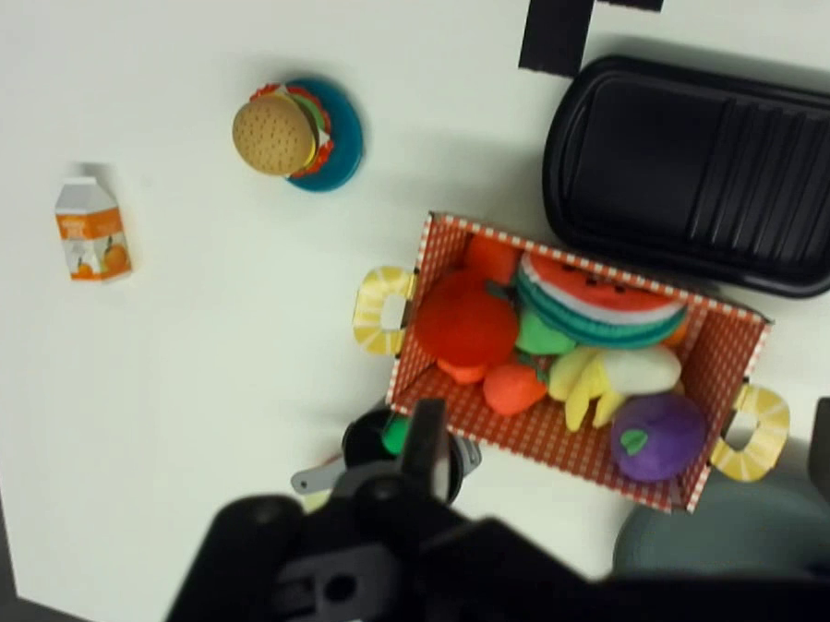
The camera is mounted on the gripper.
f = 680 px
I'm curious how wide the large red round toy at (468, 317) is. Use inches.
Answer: about 3.2 inches
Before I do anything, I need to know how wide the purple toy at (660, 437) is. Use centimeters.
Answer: about 7.7 centimeters
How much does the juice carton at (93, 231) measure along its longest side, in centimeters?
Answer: about 10.1 centimeters
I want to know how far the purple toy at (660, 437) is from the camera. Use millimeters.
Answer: about 518 millimeters
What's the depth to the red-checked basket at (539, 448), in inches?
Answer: about 22.5 inches
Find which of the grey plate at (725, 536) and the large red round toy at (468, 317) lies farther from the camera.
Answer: the grey plate
